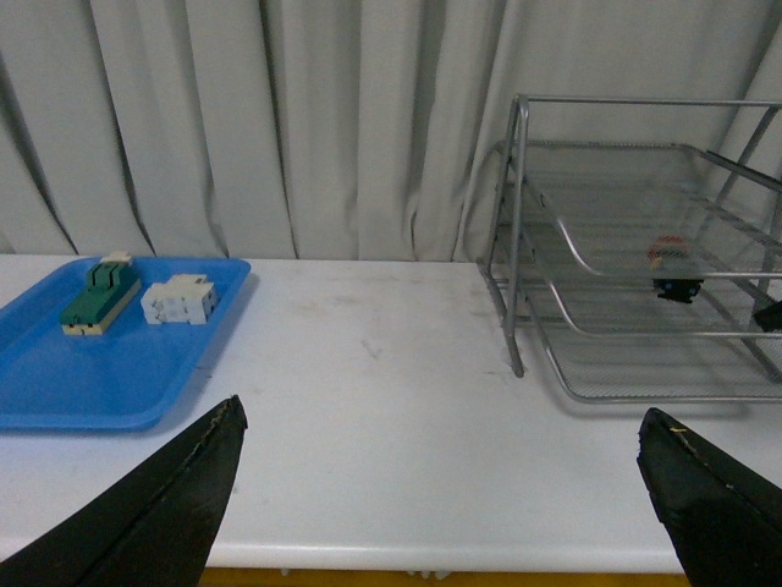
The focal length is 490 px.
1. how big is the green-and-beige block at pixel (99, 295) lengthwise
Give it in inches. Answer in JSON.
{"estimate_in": 4.8}
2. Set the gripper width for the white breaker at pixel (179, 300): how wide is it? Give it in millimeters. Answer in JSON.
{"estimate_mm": 85}
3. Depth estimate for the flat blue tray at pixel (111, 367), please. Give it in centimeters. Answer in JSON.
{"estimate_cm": 52.3}
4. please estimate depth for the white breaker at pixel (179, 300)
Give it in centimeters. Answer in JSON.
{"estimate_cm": 57.9}
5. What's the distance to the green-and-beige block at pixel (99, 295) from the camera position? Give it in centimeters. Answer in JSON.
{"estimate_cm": 59.8}
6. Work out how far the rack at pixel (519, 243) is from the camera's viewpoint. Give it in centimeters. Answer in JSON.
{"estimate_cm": 53.1}
